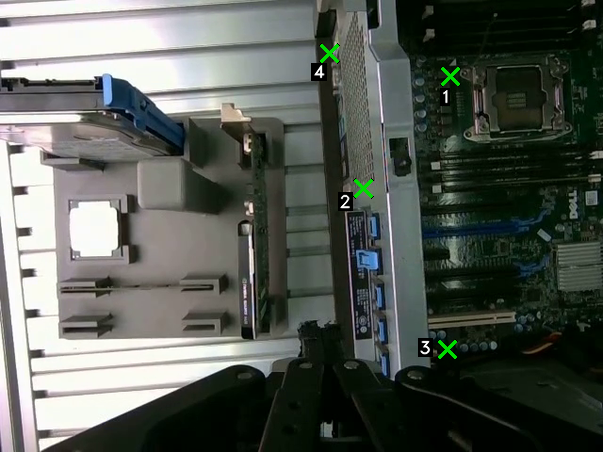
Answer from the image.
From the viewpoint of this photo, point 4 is 13.2 inches away.
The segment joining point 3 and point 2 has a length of 7.5 inches.
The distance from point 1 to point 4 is 4.4 inches.
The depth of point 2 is 9.9 inches.
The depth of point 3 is 13.5 inches.
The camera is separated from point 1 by 13.2 inches.
